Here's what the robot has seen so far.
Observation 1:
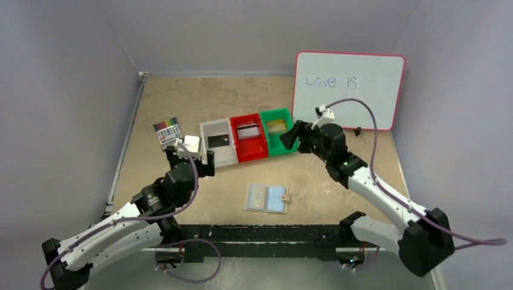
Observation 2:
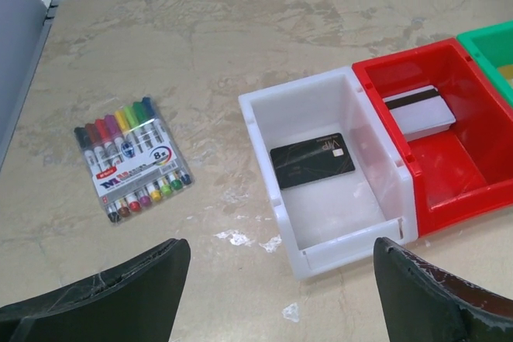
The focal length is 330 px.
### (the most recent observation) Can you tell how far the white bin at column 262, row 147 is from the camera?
Approximately 30.1 cm.

